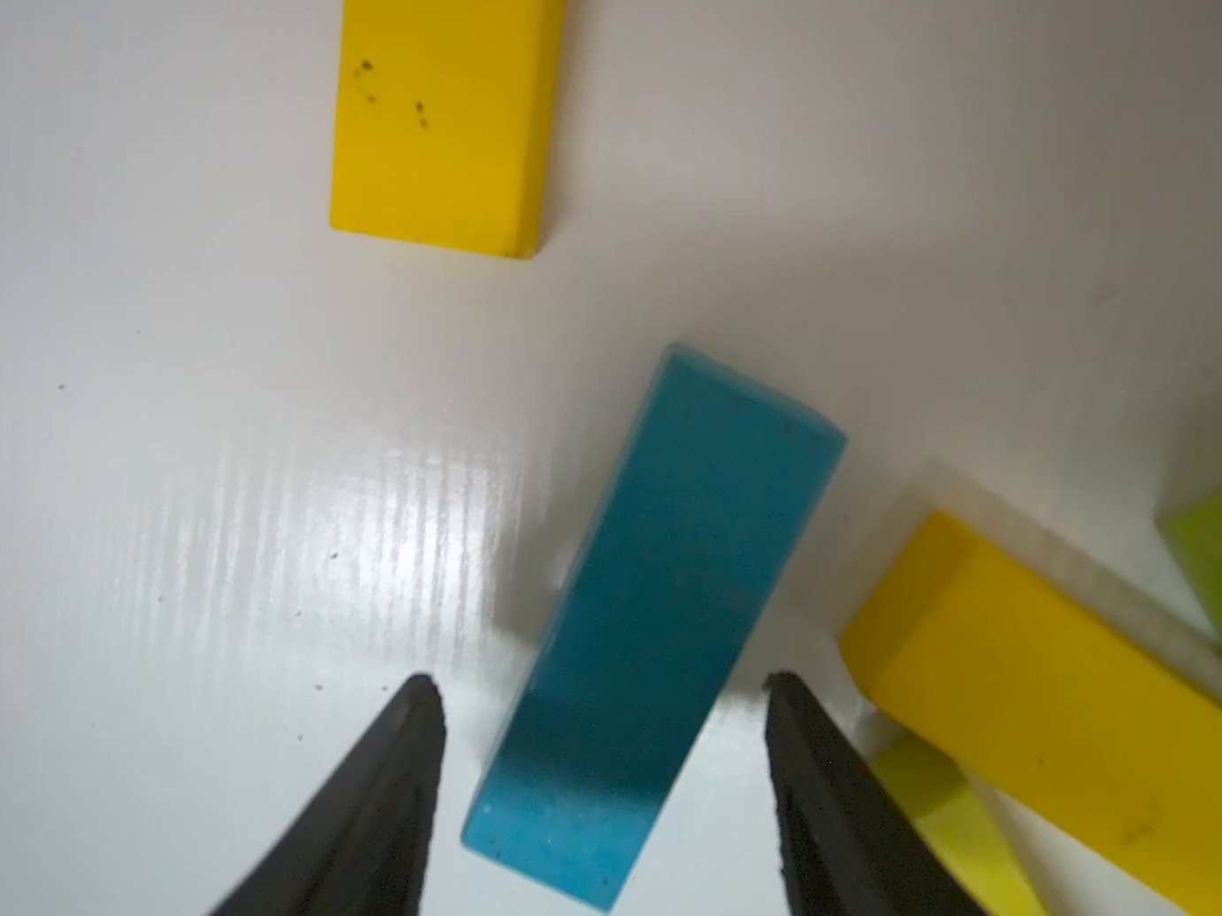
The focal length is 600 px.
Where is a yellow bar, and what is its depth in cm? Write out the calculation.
Pixel: (974, 651)
Edges: (1085, 844), (1193, 688)
Size in the image = sqrt((1193 - 1085)**2 + (844 - 688)**2) = 190 px
Actual size ~ 3.0 cm
Distance from the camera = focal length * actual size / size in the image = 600 * 3.0 / 190 = 9.5 cm
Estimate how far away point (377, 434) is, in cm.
10.8
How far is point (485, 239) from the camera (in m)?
0.090
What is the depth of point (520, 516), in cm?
11.0
